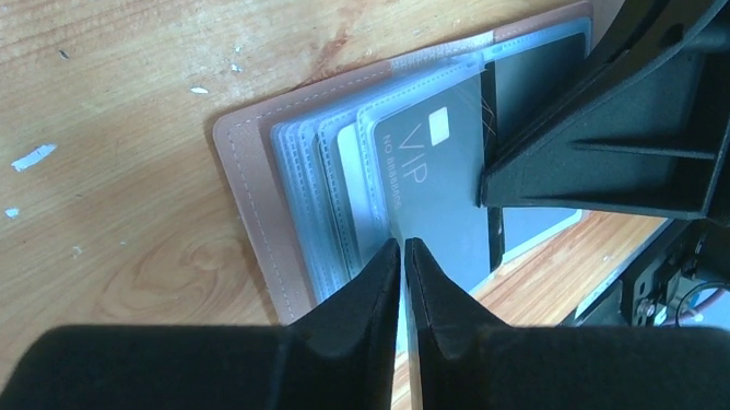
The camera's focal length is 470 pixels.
> Which direction and how far sideways to align the fingertips with the grey credit card marked VIP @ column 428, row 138? Report lengths in millimeters. A rough figure will do.
right 9
> how far do the fingers have to go forward to get to the grey credit card marked VIP
Report lengths in millimeters. A rough figure will do. Leave out the unit.
32
